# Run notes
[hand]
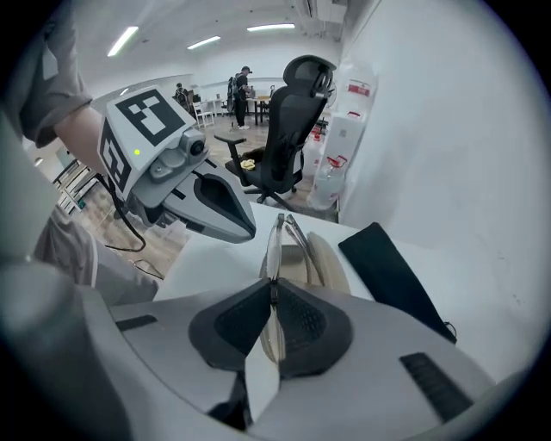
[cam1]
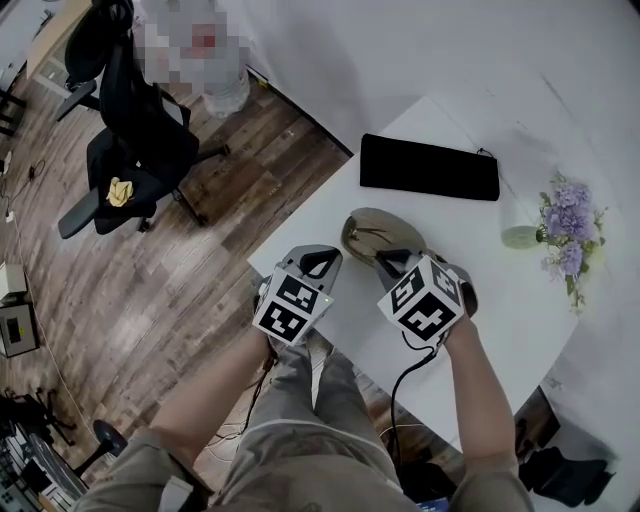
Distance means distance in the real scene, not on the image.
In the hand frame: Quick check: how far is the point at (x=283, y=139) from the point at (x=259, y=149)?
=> Approximately 471 millimetres.
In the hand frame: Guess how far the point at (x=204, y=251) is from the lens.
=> Approximately 228 millimetres.
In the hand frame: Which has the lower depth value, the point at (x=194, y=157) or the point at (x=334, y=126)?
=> I'd say the point at (x=194, y=157).
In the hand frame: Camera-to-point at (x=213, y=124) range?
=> The depth is 3368 millimetres.
